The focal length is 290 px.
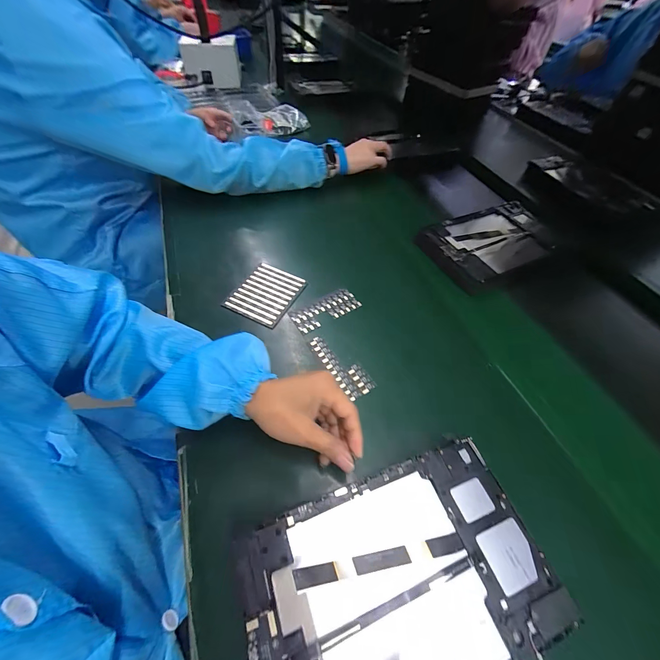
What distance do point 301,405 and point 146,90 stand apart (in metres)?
0.57

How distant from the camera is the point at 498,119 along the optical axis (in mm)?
1007

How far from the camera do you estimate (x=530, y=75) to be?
4.466 ft

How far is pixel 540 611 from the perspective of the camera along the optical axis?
0.740 ft

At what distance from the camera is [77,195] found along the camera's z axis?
1.894 ft

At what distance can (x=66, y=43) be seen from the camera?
1.413 ft

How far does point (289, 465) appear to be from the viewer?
31.6 centimetres

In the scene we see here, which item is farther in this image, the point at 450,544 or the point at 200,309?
the point at 200,309

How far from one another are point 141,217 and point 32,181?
0.19m

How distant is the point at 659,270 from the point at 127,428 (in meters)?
1.47

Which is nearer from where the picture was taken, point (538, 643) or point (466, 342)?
point (538, 643)

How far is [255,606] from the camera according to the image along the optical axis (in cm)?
22.4

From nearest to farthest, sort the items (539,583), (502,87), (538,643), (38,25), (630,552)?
(538,643)
(539,583)
(630,552)
(38,25)
(502,87)

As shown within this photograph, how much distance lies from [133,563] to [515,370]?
1.550ft

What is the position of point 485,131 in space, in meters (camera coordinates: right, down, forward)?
(0.534, -0.681, 1.002)

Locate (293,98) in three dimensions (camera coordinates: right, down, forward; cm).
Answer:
(-11.8, -75.5, 95.1)

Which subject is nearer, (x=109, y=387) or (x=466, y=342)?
(x=109, y=387)

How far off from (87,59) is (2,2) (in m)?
0.10

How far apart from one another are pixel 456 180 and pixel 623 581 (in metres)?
0.76

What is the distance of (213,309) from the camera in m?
0.45

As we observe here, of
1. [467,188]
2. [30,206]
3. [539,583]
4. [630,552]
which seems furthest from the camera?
[467,188]

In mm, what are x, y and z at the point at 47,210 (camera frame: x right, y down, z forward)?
(-553, -233, 571)

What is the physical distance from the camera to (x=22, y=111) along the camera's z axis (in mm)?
452
